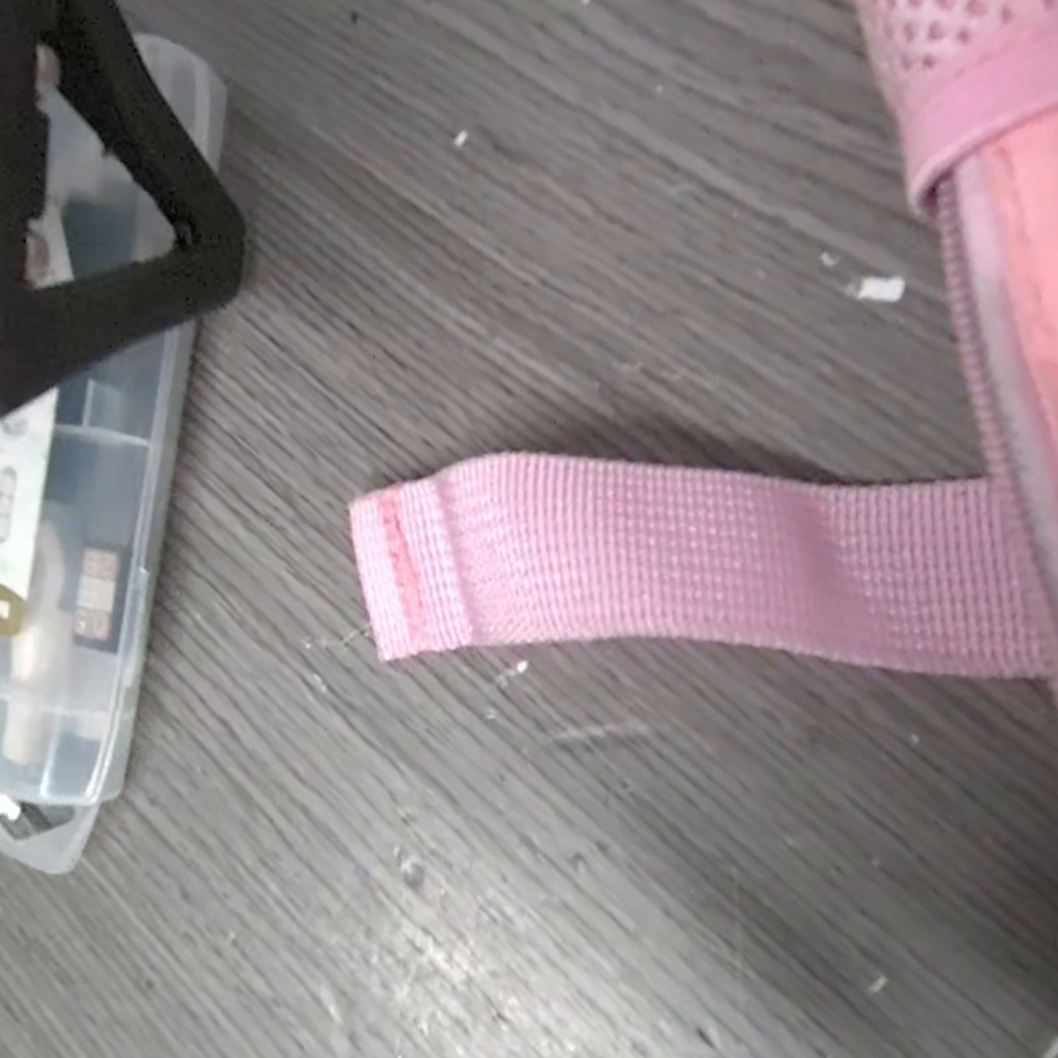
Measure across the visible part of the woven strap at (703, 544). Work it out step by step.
Real size ≈ 2.2 cm
Edge pixels: (701, 641), (705, 469)
Apparent size = √((705 − 701)² + (641 − 469)²) = 172 px
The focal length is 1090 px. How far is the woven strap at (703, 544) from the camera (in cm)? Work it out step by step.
Distance = focal length × real size ÷ apparent size = 1090 × 2.2 ÷ 172 = 13.9 cm
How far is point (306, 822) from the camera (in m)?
0.186
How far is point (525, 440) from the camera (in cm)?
17.3
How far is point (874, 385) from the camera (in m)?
0.152
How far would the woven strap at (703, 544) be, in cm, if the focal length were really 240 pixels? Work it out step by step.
Distance = focal length × real size ÷ apparent size = 240 × 2.2 ÷ 172 = 3.1 cm
